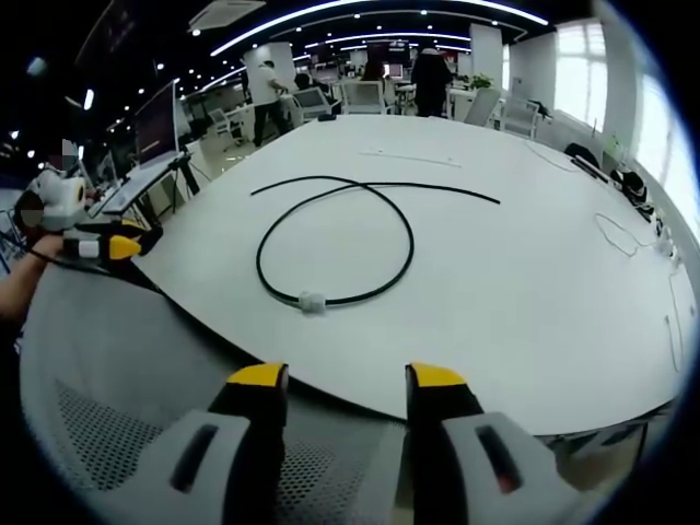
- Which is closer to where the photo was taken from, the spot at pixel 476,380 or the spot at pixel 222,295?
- the spot at pixel 476,380
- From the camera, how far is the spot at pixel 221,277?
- ~333 mm
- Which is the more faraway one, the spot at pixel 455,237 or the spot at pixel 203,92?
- the spot at pixel 203,92
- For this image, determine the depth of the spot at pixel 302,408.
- ~189 mm
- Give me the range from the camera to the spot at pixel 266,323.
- ~270 mm
